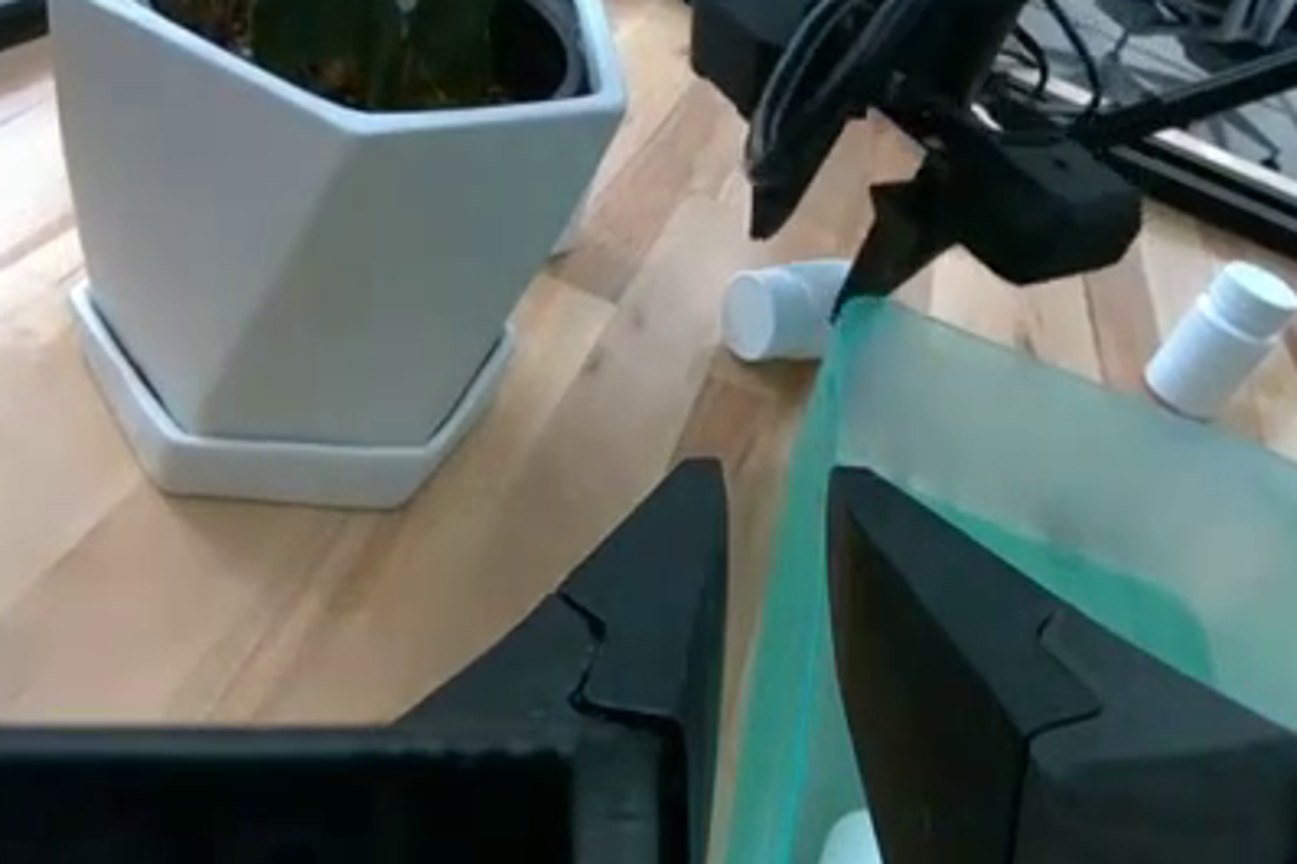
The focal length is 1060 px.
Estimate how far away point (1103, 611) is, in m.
0.377
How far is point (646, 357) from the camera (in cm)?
41.6
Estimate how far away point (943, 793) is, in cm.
7.1
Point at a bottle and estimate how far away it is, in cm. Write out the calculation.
Position in the image: (1223, 340)
Edge pixels: (1187, 313), (1256, 368)
Span in the image = sqrt((1256 - 1187)**2 + (368 - 313)**2) = 88 px
True span ~ 4.0 cm
Distance = focal length * true span / span in the image = 1060 * 4.0 / 88 = 48.2 cm
